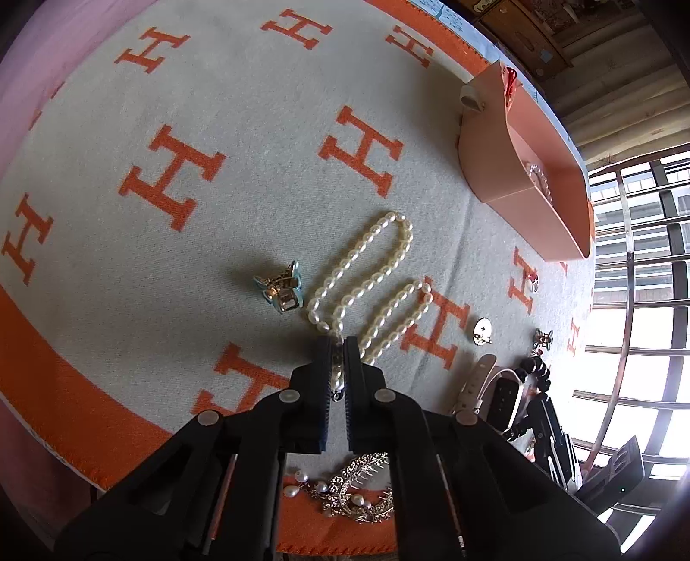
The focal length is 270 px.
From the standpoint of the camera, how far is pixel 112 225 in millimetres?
94

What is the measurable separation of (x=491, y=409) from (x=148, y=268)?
24.7 centimetres

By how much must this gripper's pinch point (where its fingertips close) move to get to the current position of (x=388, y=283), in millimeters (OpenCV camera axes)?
(27, -28, 12)

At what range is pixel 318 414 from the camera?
0.07 m

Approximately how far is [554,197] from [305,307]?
30.4cm

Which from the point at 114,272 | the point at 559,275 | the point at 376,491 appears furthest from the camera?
the point at 559,275

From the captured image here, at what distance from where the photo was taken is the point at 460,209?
0.17m

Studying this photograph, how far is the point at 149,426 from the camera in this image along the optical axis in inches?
3.65

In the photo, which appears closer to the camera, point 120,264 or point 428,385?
point 120,264

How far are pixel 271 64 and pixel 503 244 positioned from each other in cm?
21.2

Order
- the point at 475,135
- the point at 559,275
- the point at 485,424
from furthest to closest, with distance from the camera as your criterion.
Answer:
1. the point at 559,275
2. the point at 475,135
3. the point at 485,424

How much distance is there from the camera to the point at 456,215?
0.540 feet

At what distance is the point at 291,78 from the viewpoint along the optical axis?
0.13 m

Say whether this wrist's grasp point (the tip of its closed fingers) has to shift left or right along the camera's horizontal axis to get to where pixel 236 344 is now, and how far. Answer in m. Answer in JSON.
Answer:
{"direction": "left", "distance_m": 0.047}

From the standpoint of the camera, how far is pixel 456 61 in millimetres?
195

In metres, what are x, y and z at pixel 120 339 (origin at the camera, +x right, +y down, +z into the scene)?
(-0.104, 0.033, 0.093)

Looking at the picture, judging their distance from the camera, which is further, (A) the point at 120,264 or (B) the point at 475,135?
(B) the point at 475,135

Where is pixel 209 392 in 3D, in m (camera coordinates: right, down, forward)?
(-0.061, 0.058, 0.107)

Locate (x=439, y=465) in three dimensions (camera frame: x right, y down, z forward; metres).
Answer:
(0.024, 0.047, 0.048)

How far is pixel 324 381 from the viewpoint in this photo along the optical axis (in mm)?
87

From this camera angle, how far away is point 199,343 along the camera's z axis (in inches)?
4.24

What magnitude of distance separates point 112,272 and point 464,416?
0.511 feet

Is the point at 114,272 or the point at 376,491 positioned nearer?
the point at 114,272

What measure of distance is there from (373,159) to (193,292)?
0.12 m

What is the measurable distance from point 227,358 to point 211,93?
0.14 metres

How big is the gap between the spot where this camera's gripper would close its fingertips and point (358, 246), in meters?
0.05

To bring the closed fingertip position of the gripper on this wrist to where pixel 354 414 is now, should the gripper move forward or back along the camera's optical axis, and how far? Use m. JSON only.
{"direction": "back", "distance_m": 0.057}
